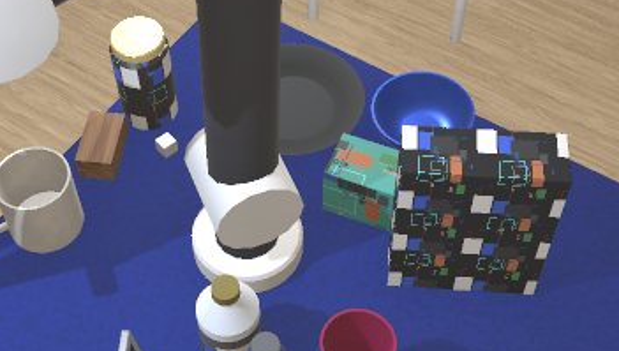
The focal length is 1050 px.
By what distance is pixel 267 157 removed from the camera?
1073 mm

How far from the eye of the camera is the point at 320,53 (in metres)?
1.416

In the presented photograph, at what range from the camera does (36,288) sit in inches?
48.17

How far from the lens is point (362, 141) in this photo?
1258 mm

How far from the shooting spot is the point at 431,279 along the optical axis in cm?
121.0

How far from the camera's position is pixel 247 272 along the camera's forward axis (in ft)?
3.928

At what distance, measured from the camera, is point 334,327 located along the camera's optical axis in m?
1.090

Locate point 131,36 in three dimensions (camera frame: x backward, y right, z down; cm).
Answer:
(-126.7, -21.7, -16.9)

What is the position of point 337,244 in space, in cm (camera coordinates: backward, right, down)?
(-126.2, 3.4, 8.3)

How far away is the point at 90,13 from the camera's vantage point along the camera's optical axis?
9.237 feet

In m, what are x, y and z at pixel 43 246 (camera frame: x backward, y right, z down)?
(-1.241, -0.318, 0.084)

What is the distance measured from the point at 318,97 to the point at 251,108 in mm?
404

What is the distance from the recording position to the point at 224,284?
106.8 cm
